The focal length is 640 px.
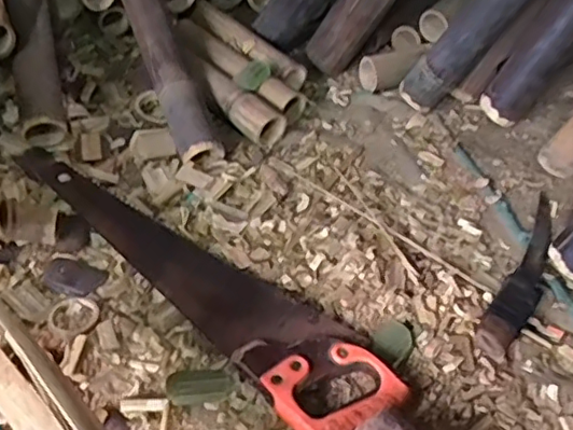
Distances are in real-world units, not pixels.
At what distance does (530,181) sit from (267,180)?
36.6cm

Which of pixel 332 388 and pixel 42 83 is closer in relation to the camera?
pixel 332 388

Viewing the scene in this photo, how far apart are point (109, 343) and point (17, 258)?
0.164 meters

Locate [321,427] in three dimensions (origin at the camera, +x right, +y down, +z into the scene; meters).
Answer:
(0.033, 0.197, 0.585)

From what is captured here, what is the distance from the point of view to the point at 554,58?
88.3 centimetres

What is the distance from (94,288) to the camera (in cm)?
70.6

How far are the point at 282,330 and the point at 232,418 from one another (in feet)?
0.352

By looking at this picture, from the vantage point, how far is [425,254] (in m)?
0.761

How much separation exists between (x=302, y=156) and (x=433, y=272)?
253 mm

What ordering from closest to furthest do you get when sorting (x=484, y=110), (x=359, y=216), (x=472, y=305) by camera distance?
(x=472, y=305) < (x=359, y=216) < (x=484, y=110)

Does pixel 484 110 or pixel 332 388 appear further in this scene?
pixel 484 110

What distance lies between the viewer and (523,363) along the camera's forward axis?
0.674m

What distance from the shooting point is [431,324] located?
0.699 m

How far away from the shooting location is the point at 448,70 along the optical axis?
919mm

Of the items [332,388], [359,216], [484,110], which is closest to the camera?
[332,388]

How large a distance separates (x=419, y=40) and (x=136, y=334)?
690 mm

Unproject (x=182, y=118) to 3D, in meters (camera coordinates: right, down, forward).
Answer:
(-0.137, -0.128, 0.842)

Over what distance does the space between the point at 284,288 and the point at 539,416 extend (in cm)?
29.8

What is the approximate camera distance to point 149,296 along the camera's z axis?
0.697 meters

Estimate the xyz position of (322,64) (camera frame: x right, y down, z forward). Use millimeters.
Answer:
(59, -246, 1042)

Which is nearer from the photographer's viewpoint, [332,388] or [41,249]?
[332,388]

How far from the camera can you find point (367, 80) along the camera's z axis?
3.310ft

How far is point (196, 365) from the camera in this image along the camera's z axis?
65.5 centimetres
